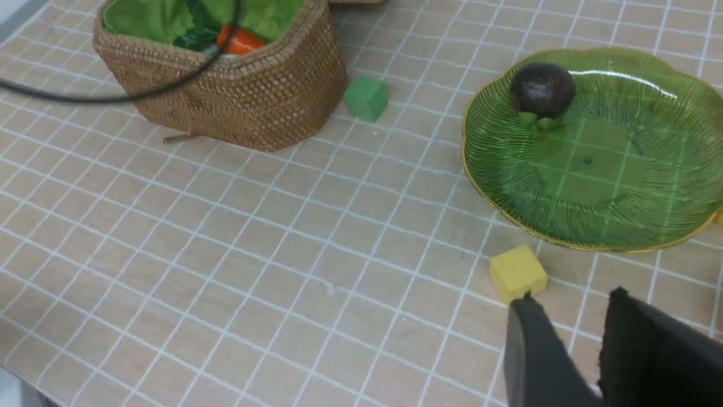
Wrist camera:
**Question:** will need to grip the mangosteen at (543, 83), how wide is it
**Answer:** 2.4 in

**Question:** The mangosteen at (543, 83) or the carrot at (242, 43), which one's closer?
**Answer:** The mangosteen

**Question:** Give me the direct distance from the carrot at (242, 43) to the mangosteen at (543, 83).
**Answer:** 14.1 in

